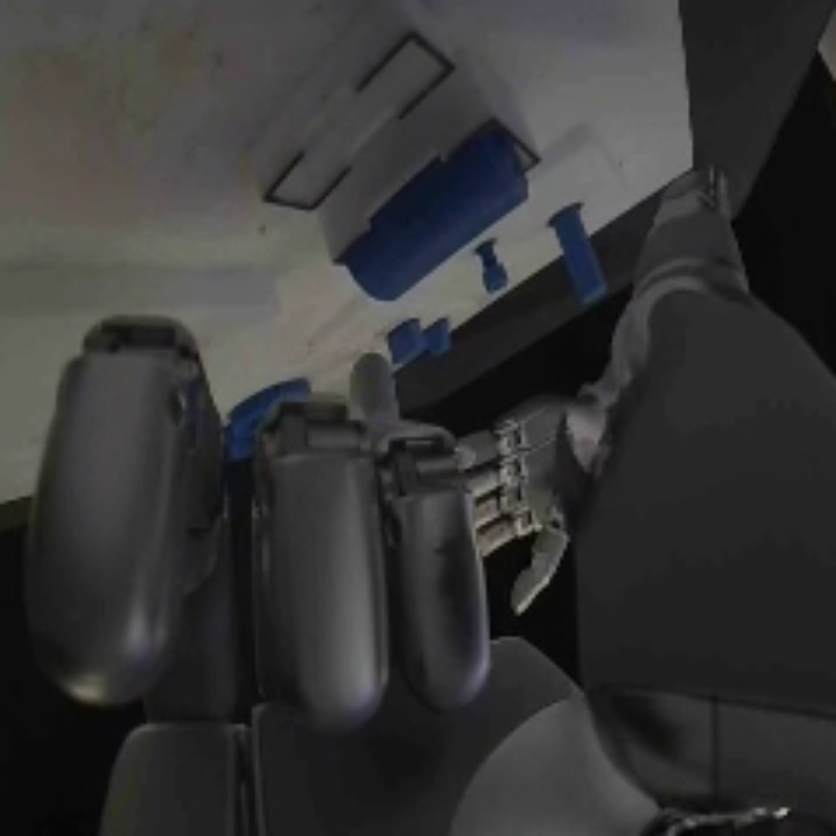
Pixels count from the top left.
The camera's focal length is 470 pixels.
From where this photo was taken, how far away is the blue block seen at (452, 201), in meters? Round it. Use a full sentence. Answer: The depth of the blue block seen at (452, 201) is 0.13m.
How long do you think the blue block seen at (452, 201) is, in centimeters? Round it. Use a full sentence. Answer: The actual length of the blue block seen at (452, 201) is close to 6cm.
